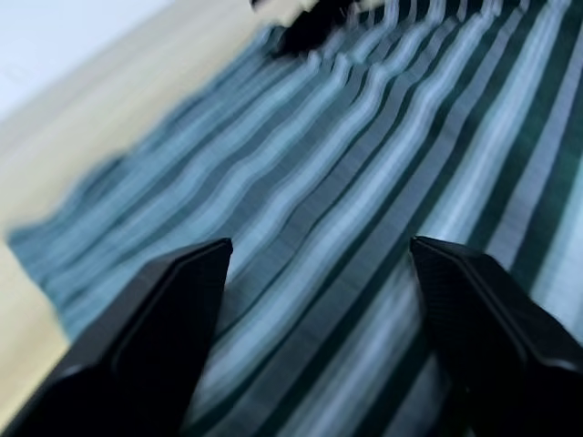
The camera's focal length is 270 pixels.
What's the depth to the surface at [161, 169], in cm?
17.9
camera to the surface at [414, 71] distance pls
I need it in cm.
16.6
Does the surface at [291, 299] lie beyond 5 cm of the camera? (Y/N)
Y
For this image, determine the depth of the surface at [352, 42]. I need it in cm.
21.3
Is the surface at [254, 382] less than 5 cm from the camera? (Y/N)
N
